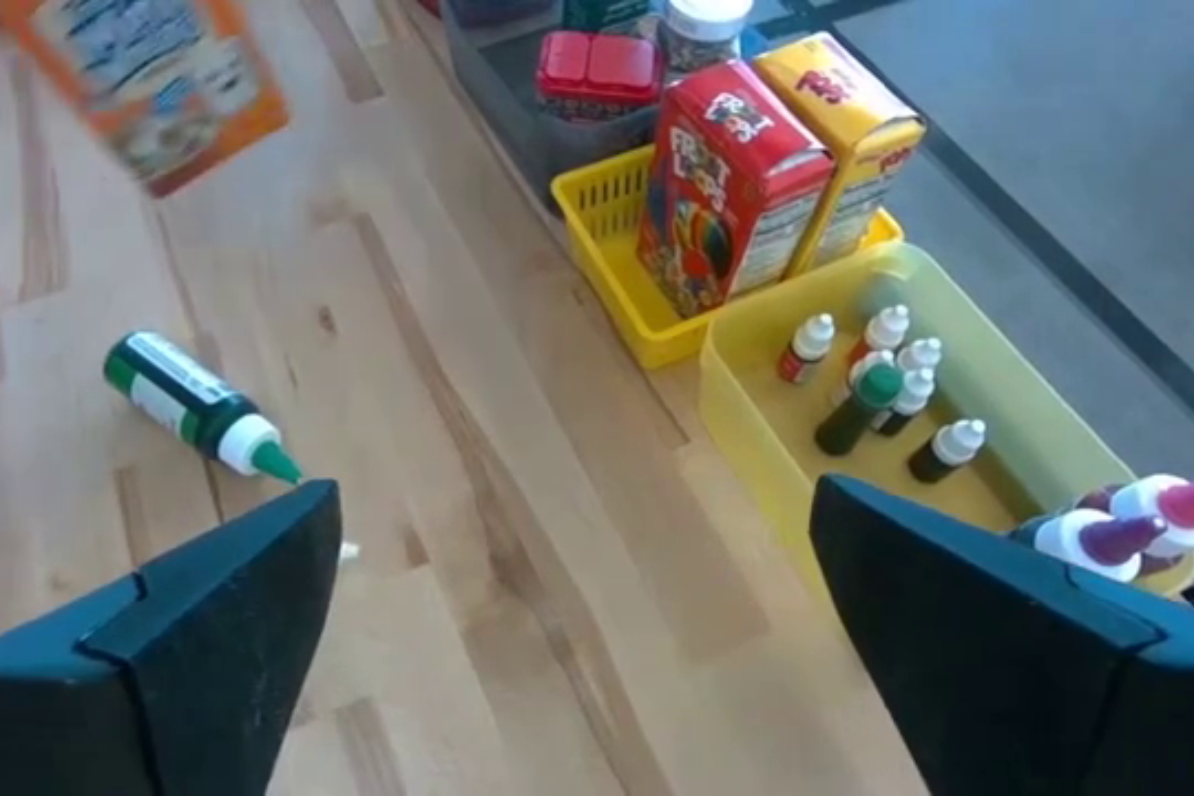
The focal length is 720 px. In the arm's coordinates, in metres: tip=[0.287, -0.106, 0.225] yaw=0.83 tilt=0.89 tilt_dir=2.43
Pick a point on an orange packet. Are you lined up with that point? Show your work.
Orange packet: pixel (160, 69)
Where the gripper would land, going straight down: (572, 709)
Gap right in the picture ≈ -0.148 m
Gap up in the picture ≈ 0.197 m
Picture right, in the arm's axes = (cos(yaw), sin(yaw)) = (cos(0.83), sin(0.83)) = (0.675, 0.738)
Picture up, in the arm's axes = (-sin(yaw), cos(yaw)) = (-0.738, 0.675)
Move = gap right · picture right + gap up · picture up = -0.148 · (0.675, 0.738) + 0.197 · (-0.738, 0.675) = (-0.245, 0.024) m
Goal = tip + move = (0.287, -0.106) + (-0.245, 0.024) = (0.042, -0.082) m
Distance to move = √((-0.245)² + 0.024²) = 0.246 m
Lined up (within 0.02 m)? 0.246 ≥ 0.02, so no
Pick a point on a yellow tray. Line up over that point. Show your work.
Yellow tray: pixel (1044, 463)
Where the gripper would land, going straight down: (572, 709)
Gap right in the picture ≈ 0.217 m
Gap up in the picture ≈ 0.097 m
Picture right, in the arm's axes = (cos(yaw), sin(yaw)) = (cos(0.83), sin(0.83)) = (0.675, 0.738)
Picture up, in the arm's axes = (-sin(yaw), cos(yaw)) = (-0.738, 0.675)
Move = gap right · picture right + gap up · picture up = 0.217 · (0.675, 0.738) + 0.097 · (-0.738, 0.675) = (0.075, 0.226) m
Goal = tip + move = (0.287, -0.106) + (0.075, 0.226) = (0.362, 0.120) m
Distance to move = √(0.075² + 0.226²) = 0.238 m
Lined up before the move (within 0.02 m)? 0.238 ≥ 0.02, so no
